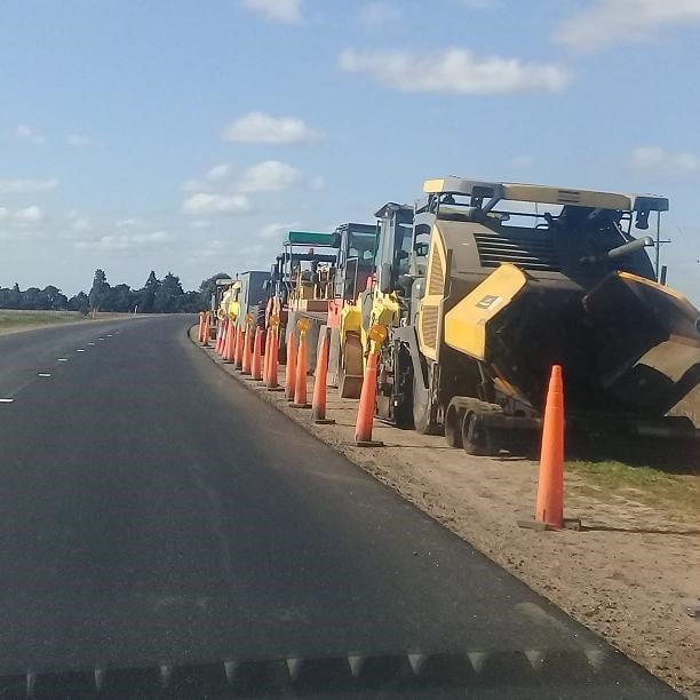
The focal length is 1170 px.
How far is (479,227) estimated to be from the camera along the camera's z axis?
46.5 feet

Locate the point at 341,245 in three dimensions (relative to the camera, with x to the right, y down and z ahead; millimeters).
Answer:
(-168, -2053, 23000)

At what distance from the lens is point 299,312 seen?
27.5m

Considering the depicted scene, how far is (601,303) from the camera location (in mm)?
12695

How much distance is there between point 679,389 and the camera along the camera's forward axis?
41.9ft

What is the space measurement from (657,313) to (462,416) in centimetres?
249

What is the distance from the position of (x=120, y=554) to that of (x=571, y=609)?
2.96 m

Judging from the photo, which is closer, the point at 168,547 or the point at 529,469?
the point at 168,547

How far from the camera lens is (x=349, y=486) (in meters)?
10.7

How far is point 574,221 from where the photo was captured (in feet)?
48.1

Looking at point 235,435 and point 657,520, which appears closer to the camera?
point 657,520

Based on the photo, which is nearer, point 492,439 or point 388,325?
point 492,439

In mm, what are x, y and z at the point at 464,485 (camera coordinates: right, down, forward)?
(1099, 1296, 11211)

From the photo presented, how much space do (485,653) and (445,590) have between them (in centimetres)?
121

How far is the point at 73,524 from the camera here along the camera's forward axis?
8.66m

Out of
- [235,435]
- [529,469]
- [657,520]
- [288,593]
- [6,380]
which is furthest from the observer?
[6,380]

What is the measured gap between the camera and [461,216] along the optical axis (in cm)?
1441

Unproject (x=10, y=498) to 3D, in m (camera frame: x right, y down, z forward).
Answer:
(-2.79, 1.22, 9.66)

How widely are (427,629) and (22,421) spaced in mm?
10347

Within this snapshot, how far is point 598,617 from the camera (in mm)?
6688

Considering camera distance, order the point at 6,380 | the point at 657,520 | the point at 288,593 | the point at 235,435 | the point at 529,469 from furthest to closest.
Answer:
the point at 6,380 → the point at 235,435 → the point at 529,469 → the point at 657,520 → the point at 288,593

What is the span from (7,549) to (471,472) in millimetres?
5458

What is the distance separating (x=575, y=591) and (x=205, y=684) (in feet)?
9.28
